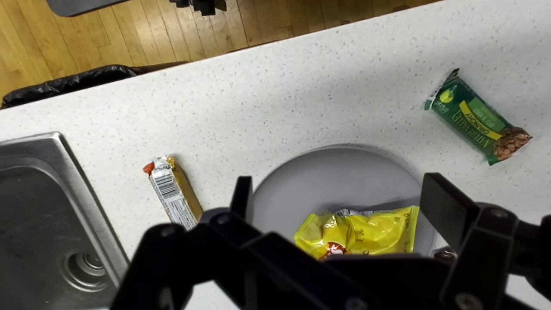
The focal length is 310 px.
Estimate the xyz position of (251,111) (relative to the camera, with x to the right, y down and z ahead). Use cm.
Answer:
(-3.4, -5.1, 39.6)

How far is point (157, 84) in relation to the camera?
39.1 centimetres

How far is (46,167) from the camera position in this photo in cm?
44.7

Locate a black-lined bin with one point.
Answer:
[73,84]

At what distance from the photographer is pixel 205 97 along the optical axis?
15.47 inches

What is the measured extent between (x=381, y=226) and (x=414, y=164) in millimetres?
93

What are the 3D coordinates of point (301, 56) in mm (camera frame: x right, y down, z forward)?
(27, -111, 367)

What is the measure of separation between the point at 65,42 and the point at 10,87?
339 millimetres

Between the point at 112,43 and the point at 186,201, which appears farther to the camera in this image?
the point at 112,43

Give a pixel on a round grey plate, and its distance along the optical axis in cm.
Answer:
(335, 176), 41.7 cm

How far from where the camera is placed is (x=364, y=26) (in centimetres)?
35.1

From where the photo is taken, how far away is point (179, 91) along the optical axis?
1.289 feet

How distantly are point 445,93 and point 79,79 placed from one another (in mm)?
794

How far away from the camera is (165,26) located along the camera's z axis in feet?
3.931

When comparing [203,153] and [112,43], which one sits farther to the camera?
[112,43]

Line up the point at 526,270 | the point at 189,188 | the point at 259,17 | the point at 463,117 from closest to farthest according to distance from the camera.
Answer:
the point at 526,270
the point at 463,117
the point at 189,188
the point at 259,17

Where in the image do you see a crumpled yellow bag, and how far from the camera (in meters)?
[379, 230], 0.382 meters

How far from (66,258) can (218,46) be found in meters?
0.863

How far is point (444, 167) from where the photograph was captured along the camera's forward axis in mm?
405

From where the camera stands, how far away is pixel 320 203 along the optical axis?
0.433 meters
